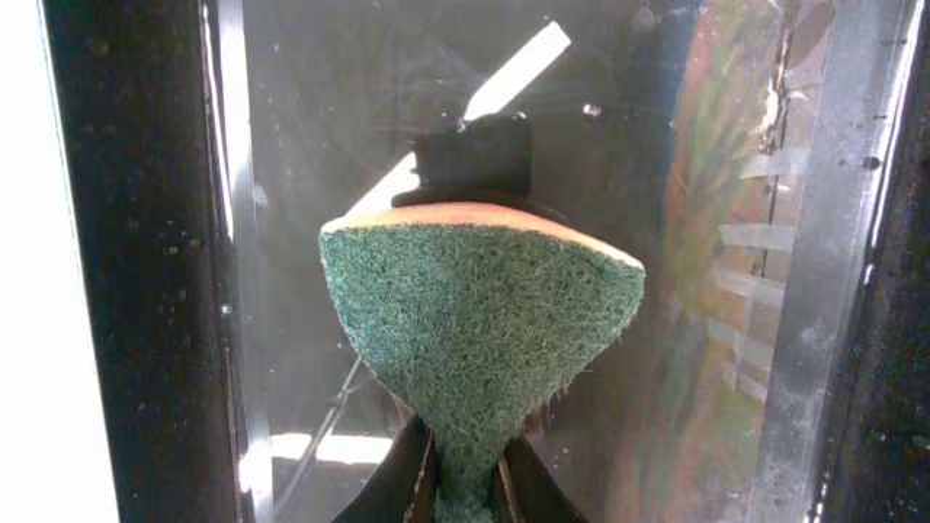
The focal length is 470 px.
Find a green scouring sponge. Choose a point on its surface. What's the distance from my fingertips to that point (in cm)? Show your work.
Where the fingertips would meet: at (459, 432), depth ≈ 9.5 cm
Green scouring sponge: at (480, 342), depth ≈ 7.9 cm
Forward = object depth − fingertip depth = 7.9 − 9.5 = -1.6 cm
Right of the fingertips ≈ 0.3 cm
Down from the fingertips ≈ -2.1 cm
Straight-line distance = √(forward² + right² + down²) = √((-1.6)² + 0.3² + (-2.1)²) = 2.7 cm
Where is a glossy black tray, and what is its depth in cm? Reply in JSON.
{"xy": [132, 262], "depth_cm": 10.3}
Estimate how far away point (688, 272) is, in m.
0.126
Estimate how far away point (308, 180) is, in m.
0.123
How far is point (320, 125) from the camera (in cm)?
12.0
